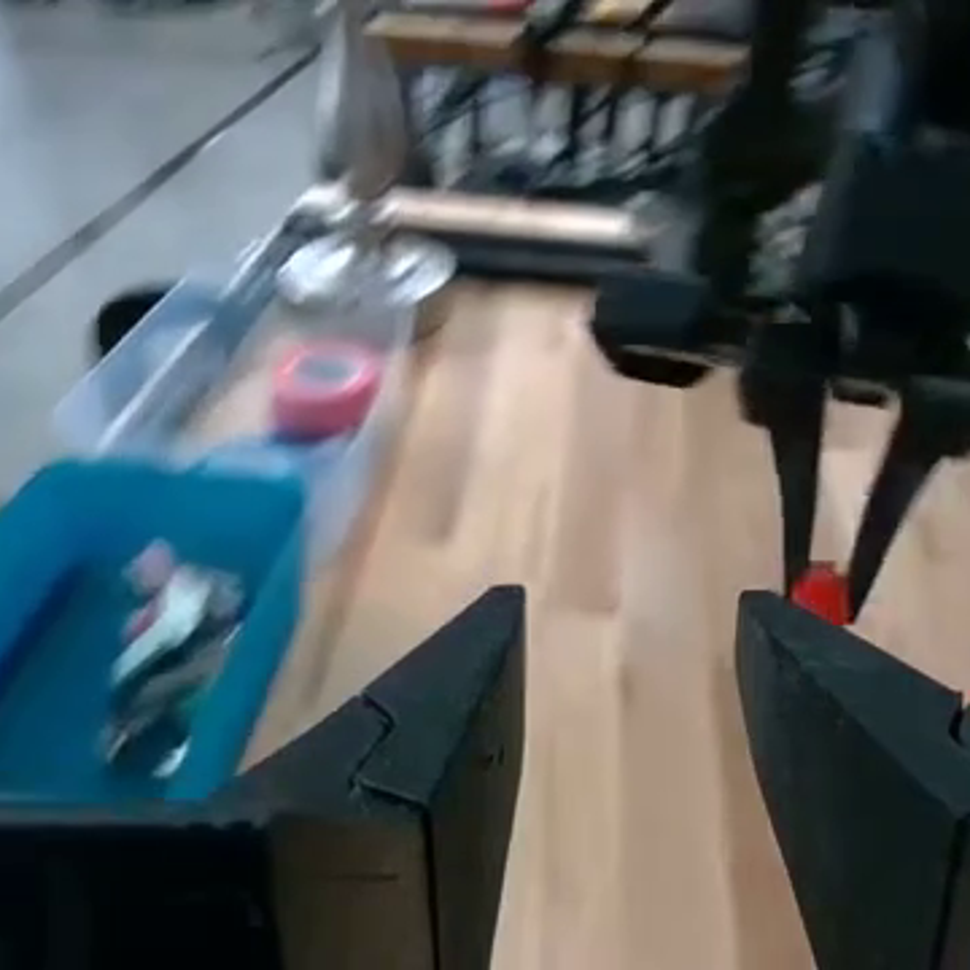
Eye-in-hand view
how far is the tape roll in front of gripper along the direction its pointing
Answer in inches. Just the number.
15.8
How far to the left or right of where the gripper is pointing is the tape roll (inches)? Just the number. Use signs: + is right.
-5.7
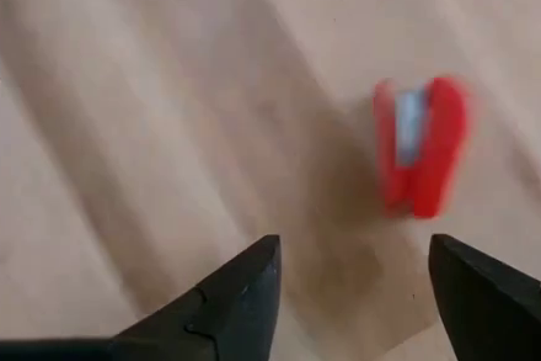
how far is the red stapler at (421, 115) in front of gripper along the direction its pointing
Answer in inches. Just the number.
0.4
How far to the left or right of where the gripper is pointing is the red stapler (inches)? Just the number. Use signs: + is right.
0.6
